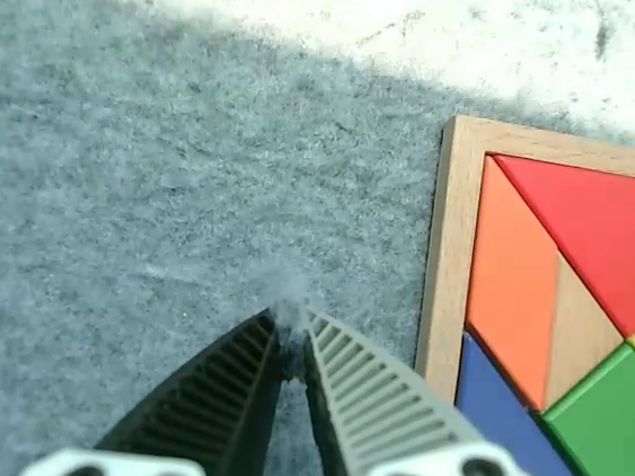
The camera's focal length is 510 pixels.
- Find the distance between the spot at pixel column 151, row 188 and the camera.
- 14.3 centimetres
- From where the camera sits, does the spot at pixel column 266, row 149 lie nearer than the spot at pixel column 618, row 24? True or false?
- true
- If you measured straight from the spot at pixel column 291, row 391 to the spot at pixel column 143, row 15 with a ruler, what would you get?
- 11.6 centimetres
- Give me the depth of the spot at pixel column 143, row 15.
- 14.6 centimetres
